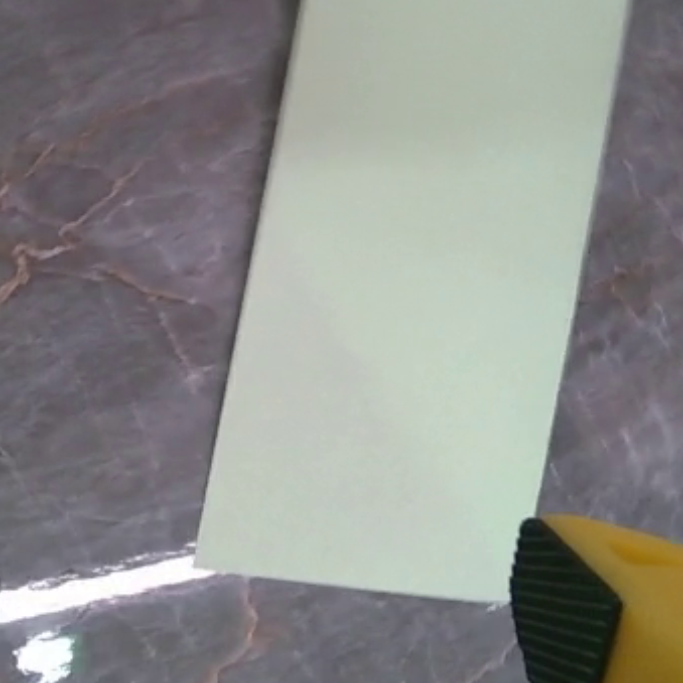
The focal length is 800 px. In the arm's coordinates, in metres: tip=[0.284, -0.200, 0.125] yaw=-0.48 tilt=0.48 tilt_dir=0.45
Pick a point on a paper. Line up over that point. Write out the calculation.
Paper: pixel (397, 363)
Where the gripper would land: (124, 364)
Error right in the image ≈ 0.076 m
Error up in the image ≈ -0.005 m
Image right, in the arm's axes = (cos(yaw), sin(yaw)) = (cos(-0.48), sin(-0.48)) = (0.887, -0.462)
Image up, in the arm's axes = (-sin(yaw), cos(yaw)) = (0.462, 0.887)
Move = error right · image right + error up · image up = 0.076 · (0.887, -0.462) + (-0.005) · (0.462, 0.887) = (0.065, -0.040) m
Goal = tip + move = (0.284, -0.200) + (0.065, -0.040) = (0.349, -0.240) m
Length of the move = √(0.065² + (-0.040)²) = 0.076 m
Lined up before moving (within 0.02 m)? 0.076 ≥ 0.02, so no
